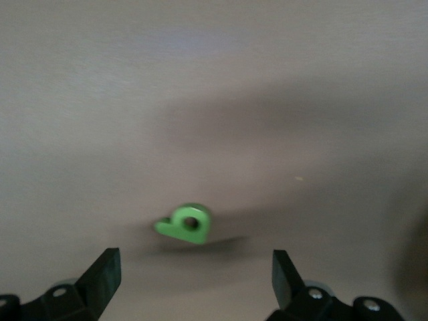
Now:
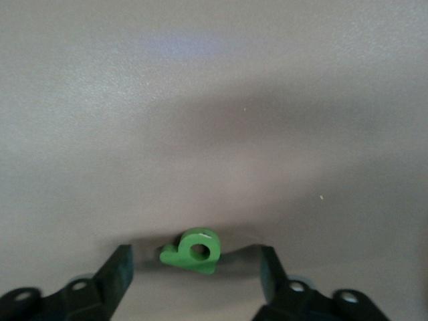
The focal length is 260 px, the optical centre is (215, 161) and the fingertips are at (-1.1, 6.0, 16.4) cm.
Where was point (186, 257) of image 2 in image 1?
[178, 228]
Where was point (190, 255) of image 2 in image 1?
[182, 226]
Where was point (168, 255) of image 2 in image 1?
[161, 226]
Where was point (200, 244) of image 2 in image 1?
[191, 217]
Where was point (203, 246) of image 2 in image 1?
[194, 219]
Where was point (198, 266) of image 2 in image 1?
[188, 236]
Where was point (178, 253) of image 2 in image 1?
[170, 224]
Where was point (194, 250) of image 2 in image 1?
[186, 222]
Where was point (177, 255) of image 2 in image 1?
[170, 226]
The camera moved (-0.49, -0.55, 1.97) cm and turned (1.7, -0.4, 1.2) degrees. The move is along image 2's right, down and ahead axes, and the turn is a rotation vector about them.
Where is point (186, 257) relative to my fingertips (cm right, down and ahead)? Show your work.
Match in image 1: (178, 228)
Lens distortion: small
Without the rotation = (178, 228) rotated by (-1.7, 0.4, -1.2) degrees = (181, 237)
Parallax in y = 237 - 257 = -20 px
Pixels from centre = 237 - 161 = 76 px
Depth = (focal length * move down - pixels from centre * move ahead) / parallax = (260 * (-0.55) - 76 * 1.97) / (-20) = (-143 - 149.72) / (-20) = -292.72 / (-20) = 14.6 cm
Right of the camera = (x - centre x) * depth / focal length = (186 - 215) * 14.6 / 260 = -1.6 cm
Down from the camera = (y - centre y) * depth / focal length = (257 - 161) * 14.6 / 260 = 5.4 cm
Offset = (right, down, depth) - fingertips = (-1.6, 5.4, 14.6) - (-1.1, 6.0, 16.4) = (-0.5, -0.6, -1.8) cm
Would closing now pinch that exact spot? yes
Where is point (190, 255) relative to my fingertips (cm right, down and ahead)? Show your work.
Match in image 1: (182, 226)
Lens distortion: small
Without the rotation = (182, 226) rotated by (-1.7, 0.4, -1.2) degrees = (185, 235)
Parallax in y = 235 - 255 = -20 px
Pixels from centre = 235 - 161 = 74 px
Depth = (focal length * move down - pixels from centre * move ahead) / parallax = (260 * (-0.55) - 74 * 1.97) / (-20) = (-143 - 145.78) / (-20) = -288.78 / (-20) = 14.4 cm
Right of the camera = (x - centre x) * depth / focal length = (190 - 215) * 14.4 / 260 = -1.4 cm
Down from the camera = (y - centre y) * depth / focal length = (255 - 161) * 14.4 / 260 = 5.2 cm
Offset = (right, down, depth) - fingertips = (-1.4, 5.2, 14.4) - (-1.1, 6.0, 16.4) = (-0.3, -0.8, -2.0) cm
Would closing now pinch that exact spot? yes
